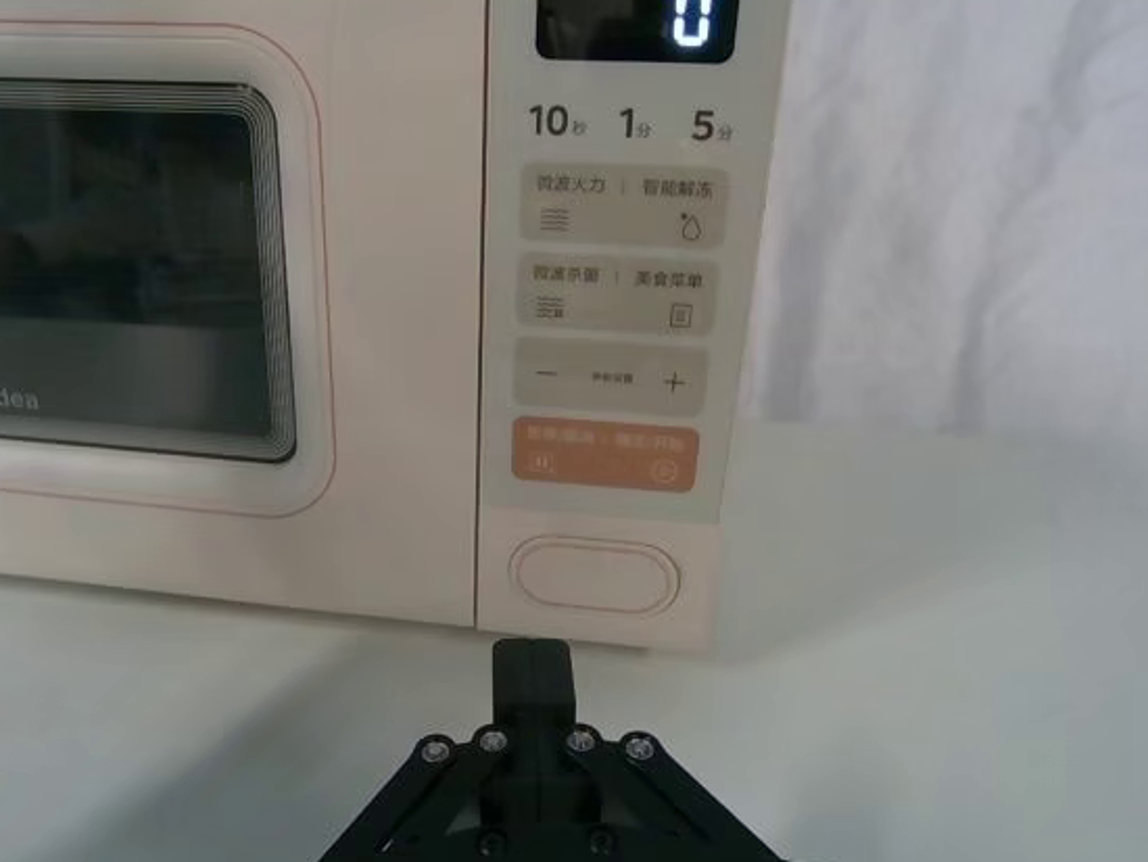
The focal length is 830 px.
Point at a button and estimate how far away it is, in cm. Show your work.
Location: (595, 572)
Endpoints: (509, 570), (676, 580)
Apparent span = sqrt((676 - 509)^2 + (580 - 570)^2) = 167 px
Real span: about 5.7 cm
Distance from the camera = focal length * real span / apparent span = 830 * 5.7 / 167 = 28.3 cm
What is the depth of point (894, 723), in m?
0.28
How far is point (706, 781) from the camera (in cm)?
25.6
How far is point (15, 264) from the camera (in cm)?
27.8
